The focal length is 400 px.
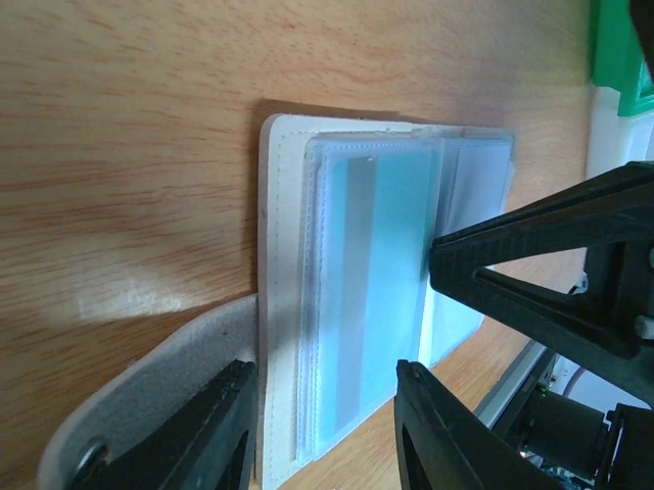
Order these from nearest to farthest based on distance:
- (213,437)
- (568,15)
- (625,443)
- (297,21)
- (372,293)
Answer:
(213,437) < (297,21) < (372,293) < (568,15) < (625,443)

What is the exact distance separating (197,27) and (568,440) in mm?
430

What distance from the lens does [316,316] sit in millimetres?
106

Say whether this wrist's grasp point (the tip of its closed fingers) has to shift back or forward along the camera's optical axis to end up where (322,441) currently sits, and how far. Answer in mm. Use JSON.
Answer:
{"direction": "forward", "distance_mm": 24}

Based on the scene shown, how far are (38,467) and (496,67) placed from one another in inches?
7.85

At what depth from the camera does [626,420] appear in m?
0.344

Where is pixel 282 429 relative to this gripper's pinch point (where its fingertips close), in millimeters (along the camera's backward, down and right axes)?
(-13, 17, -12)

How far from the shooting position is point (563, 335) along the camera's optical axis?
0.124m

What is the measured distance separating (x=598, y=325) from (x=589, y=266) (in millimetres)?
23

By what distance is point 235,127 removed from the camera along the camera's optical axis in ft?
0.267

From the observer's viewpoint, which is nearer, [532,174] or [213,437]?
[213,437]

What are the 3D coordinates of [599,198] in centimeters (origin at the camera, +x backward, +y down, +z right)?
(-12.2, -1.3, 8.5)

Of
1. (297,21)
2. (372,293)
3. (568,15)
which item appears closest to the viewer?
(297,21)

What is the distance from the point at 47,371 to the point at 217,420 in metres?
0.029

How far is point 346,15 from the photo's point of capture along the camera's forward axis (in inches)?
3.85

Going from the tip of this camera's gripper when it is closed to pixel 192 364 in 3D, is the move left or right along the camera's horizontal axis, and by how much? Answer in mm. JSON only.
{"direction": "left", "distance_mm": 29}

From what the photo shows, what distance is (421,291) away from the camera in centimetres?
14.6

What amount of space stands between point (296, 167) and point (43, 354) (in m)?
0.059

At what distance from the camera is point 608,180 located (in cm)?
13.6

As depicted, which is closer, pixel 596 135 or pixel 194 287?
pixel 194 287

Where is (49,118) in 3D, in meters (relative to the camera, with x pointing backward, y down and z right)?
(-0.058, -0.018, -0.040)

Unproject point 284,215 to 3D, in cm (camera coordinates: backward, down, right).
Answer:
(-9.1, -0.6, -0.9)

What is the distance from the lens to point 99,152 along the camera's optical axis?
0.064 metres

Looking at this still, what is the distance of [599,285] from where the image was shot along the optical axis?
135 mm

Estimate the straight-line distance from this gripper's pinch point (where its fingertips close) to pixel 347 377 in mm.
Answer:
29

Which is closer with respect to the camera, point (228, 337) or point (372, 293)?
point (228, 337)

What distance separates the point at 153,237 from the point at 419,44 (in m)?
0.100
